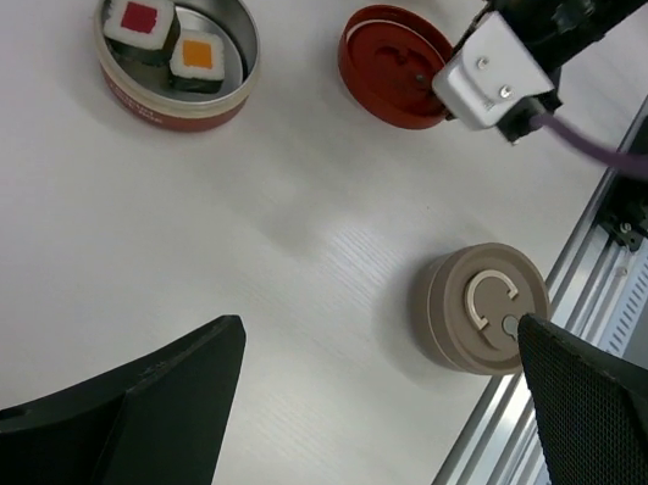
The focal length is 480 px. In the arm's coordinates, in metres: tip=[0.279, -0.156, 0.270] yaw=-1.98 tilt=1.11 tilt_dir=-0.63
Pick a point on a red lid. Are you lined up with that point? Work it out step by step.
Red lid: pixel (396, 48)
Where the gripper would land if lowered straight down: (252, 345)
Offset right in the picture ≈ 0.107 m
Offset up in the picture ≈ 0.263 m
Picture right, in the arm's axes = (cos(yaw), sin(yaw)) = (cos(-1.98), sin(-1.98)) = (-0.398, -0.917)
Picture up, in the arm's axes = (-sin(yaw), cos(yaw)) = (0.917, -0.398)
Move = offset right × picture right + offset up × picture up = 0.107 × (-0.398, -0.917) + 0.263 × (0.917, -0.398) = (0.199, -0.203) m
Target = tip + move = (0.279, -0.156) + (0.199, -0.203) = (0.478, -0.359) m
Distance to move = √(0.199² + (-0.203)²) = 0.284 m
Lined up (within 0.02 m)? 0.284 ≥ 0.02, so no
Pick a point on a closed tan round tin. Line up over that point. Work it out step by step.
Closed tan round tin: pixel (483, 307)
Where the gripper would land if lowered straight down: (252, 345)
Offset right in the picture ≈ 0.183 m
Offset up in the picture ≈ 0.031 m
Picture right, in the arm's axes = (cos(yaw), sin(yaw)) = (cos(-1.98), sin(-1.98)) = (-0.398, -0.917)
Picture up, in the arm's axes = (-sin(yaw), cos(yaw)) = (0.917, -0.398)
Move = offset right × picture right + offset up × picture up = 0.183 × (-0.398, -0.917) + 0.031 × (0.917, -0.398) = (-0.044, -0.180) m
Target = tip + move = (0.279, -0.156) + (-0.044, -0.180) = (0.235, -0.336) m
Distance to move = √((-0.044)² + (-0.180)²) = 0.185 m
Lined up to begin with (within 0.02 m)? 0.185 ≥ 0.02, so no
